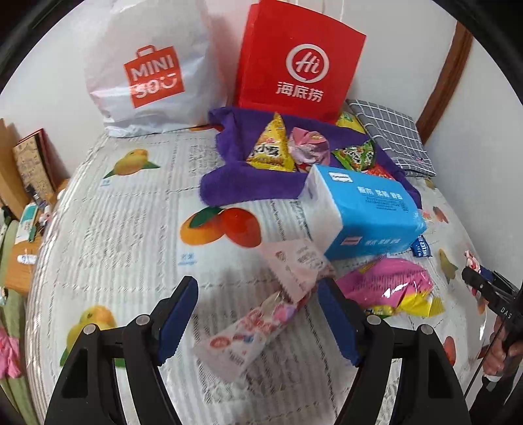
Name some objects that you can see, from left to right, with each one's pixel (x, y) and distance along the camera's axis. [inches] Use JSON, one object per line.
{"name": "pink snack packet", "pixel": [228, 353], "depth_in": 4.4}
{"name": "purple cloth", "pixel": [237, 181], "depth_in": 8.2}
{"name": "yellow snack bag", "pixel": [270, 151], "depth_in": 10.1}
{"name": "pink candy wrapper", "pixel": [297, 264], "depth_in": 6.2}
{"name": "pink snack packet", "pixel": [298, 265], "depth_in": 6.2}
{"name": "pink candy wrapper", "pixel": [307, 148], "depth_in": 9.2}
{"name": "yellow snack bag", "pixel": [346, 119], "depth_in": 15.9}
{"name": "blue tissue pack", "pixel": [348, 213], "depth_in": 6.6}
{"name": "green snack packet", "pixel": [362, 158], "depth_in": 12.2}
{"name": "yellow snack bag", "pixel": [383, 311], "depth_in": 5.9}
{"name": "pink snack packet", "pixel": [386, 281], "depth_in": 5.3}
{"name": "checkered cloth", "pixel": [396, 133], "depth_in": 17.8}
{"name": "small blue packet", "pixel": [420, 248], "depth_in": 8.8}

